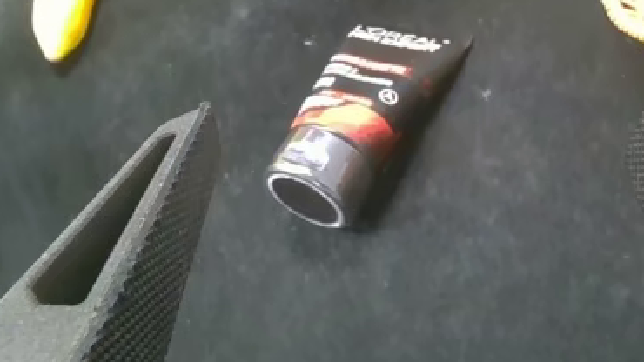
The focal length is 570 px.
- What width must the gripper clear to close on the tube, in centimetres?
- ~5.2 cm
